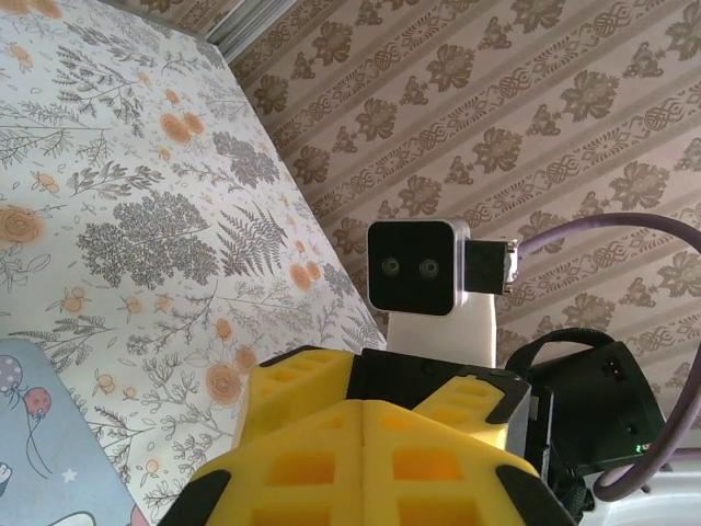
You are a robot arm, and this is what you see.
Estimate how far from the lens the point at (148,338) is.
Options: 34.6 cm | 54.3 cm
34.6 cm
Given the point at (152,510) and the point at (323,238), return the one closer to the camera.
Options: the point at (323,238) | the point at (152,510)
the point at (152,510)
Compared with the point at (457,382), is the point at (329,310) farther from the camera?
Options: No | Yes
Yes
I need to know: is the point at (357,289) nearer the camera than the point at (165,116) is?
Options: No | Yes
No
how far the point at (148,338) from the point at (329,310)
Options: 28.9 cm | 13.2 cm
28.9 cm
